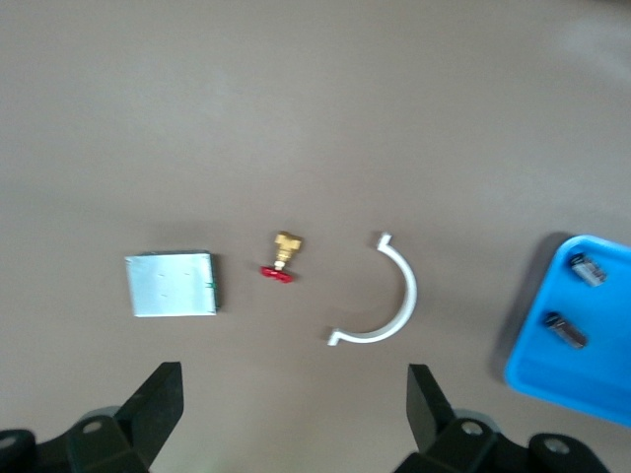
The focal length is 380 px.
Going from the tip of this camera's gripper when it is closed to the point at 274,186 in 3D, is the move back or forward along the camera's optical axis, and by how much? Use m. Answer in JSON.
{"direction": "forward", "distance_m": 0.428}

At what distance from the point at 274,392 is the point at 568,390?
485 mm

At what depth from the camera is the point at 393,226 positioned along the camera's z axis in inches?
23.39

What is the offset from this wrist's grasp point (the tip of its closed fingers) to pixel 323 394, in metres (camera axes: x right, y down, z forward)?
(0.019, 0.200, 0.485)

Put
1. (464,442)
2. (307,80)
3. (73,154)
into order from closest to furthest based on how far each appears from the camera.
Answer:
(464,442)
(307,80)
(73,154)

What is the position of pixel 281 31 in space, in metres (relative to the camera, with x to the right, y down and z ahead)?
(-0.054, -0.305, 0.552)

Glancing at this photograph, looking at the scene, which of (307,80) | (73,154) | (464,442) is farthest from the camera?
(73,154)

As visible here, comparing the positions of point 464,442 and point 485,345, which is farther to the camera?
point 485,345

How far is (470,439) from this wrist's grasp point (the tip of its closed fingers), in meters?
0.083

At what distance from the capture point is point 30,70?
0.579 meters

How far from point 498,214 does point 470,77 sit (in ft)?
0.678

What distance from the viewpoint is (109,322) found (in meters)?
0.647

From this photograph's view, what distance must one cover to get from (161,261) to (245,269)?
5.09 inches

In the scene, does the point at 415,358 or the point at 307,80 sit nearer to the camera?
the point at 307,80

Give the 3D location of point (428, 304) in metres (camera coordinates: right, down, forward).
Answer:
(0.176, 0.103, 0.613)

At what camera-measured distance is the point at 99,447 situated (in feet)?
0.320

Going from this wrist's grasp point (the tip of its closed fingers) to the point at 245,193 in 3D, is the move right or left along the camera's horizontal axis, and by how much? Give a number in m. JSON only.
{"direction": "left", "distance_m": 0.105}

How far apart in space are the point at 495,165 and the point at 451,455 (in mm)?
557

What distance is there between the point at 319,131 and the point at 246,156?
11.8cm

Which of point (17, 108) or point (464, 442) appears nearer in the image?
point (464, 442)

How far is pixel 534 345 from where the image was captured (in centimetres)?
61.2

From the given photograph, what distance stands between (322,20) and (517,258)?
46.3 cm

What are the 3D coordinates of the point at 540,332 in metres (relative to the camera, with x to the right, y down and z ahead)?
(0.356, 0.147, 0.608)

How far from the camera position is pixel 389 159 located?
1.892 feet

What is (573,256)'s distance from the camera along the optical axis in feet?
1.912

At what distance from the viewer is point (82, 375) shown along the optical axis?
66.7cm

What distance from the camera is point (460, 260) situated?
598 millimetres
